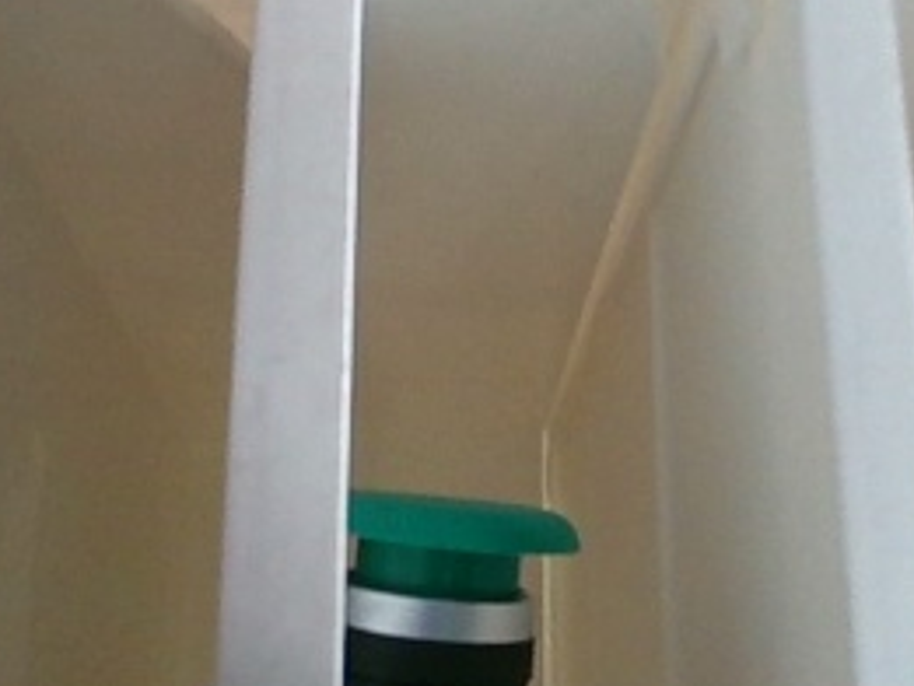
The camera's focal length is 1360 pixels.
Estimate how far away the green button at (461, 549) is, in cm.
20.3
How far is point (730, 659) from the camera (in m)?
0.191
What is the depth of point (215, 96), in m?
0.251
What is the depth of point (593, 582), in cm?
31.4
